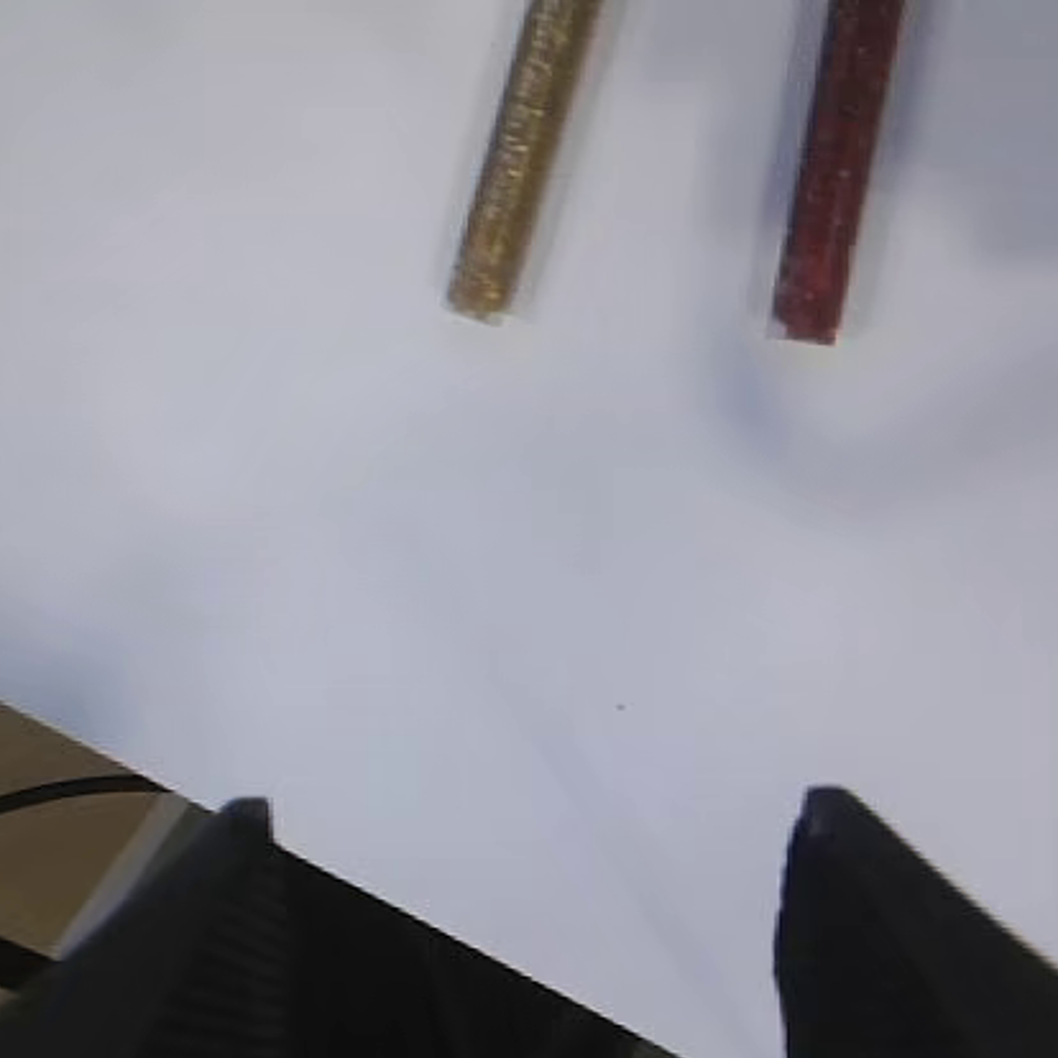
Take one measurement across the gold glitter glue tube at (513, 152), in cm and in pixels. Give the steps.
Physical size ≈ 1.4 cm
Edge pixels: (489, 145), (551, 163)
Size in pixels = √((551 - 489)² + (163 - 145)²) = 65 px
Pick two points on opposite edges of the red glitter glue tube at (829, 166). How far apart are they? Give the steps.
Physical size ≈ 1.3 cm
Edge pixels: (802, 161), (867, 173)
Size in pixels = √((867 - 802)² + (173 - 161)²) = 66 px
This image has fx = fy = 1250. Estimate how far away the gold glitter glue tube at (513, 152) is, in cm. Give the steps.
Depth = focal length · physical size / size in pixels = 1250 · 1.4 / 65 = 26.9 cm
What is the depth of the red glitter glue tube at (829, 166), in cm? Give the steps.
Depth = focal length · physical size / size in pixels = 1250 · 1.3 / 66 = 24.6 cm
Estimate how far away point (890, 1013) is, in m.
0.089
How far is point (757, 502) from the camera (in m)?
0.281
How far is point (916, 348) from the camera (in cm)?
26.2
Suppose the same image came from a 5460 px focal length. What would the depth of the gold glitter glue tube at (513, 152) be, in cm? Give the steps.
Depth = focal length · physical size / size in pixels = 5460 · 1.4 / 65 = 117.6 cm
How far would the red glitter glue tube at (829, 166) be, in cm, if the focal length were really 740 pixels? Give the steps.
Depth = focal length · physical size / size in pixels = 740 · 1.3 / 66 = 14.6 cm
